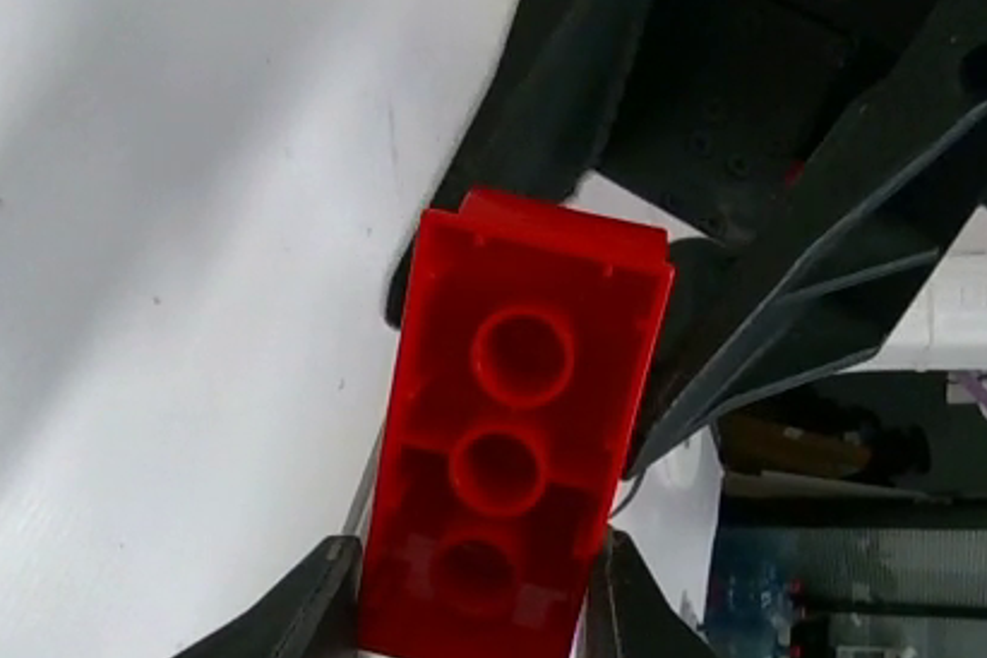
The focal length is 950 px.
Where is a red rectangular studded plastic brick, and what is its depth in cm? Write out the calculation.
Position in the image: (534, 310)
Edges: (389, 410), (619, 467)
Apparent span = √((619 − 389)² + (467 − 410)²) = 237 px
True span ≈ 3.1 cm
Depth = focal length × true span / apparent span = 950 × 3.1 / 237 = 12.4 cm
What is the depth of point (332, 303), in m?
0.40
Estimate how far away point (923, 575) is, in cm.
432.7
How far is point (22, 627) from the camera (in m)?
0.26
